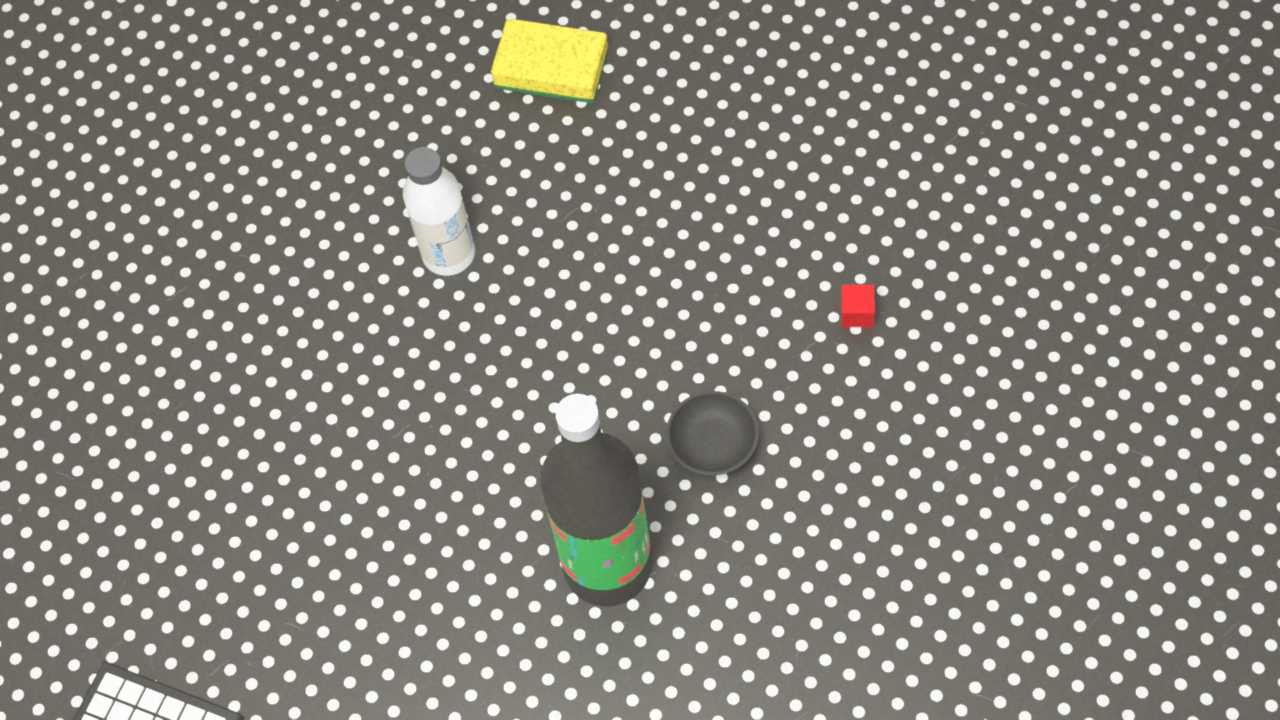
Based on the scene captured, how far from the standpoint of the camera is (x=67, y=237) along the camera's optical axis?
6.379ft

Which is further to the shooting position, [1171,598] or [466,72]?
[466,72]

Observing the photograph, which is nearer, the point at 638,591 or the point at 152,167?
the point at 638,591

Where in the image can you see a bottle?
[596, 508]

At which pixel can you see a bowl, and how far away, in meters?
[712, 433], 1.812 meters

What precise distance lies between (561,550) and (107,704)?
1.310 ft

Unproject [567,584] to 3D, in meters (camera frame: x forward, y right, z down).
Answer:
(1.761, -0.061, 0.189)

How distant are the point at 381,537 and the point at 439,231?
271mm

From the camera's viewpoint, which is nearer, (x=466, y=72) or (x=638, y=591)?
(x=638, y=591)

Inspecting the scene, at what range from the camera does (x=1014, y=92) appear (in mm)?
1954

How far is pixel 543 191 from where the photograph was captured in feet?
6.352

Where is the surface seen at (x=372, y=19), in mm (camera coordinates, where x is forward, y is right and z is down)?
(2035, -260, -330)

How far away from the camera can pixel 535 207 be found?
1.929 m

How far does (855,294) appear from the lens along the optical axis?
1837 mm

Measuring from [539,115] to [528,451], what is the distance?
1.135 feet

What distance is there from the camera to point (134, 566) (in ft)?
5.882

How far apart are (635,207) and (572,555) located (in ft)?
1.303

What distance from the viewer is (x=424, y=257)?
1.888 m

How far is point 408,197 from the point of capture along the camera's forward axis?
5.920 feet
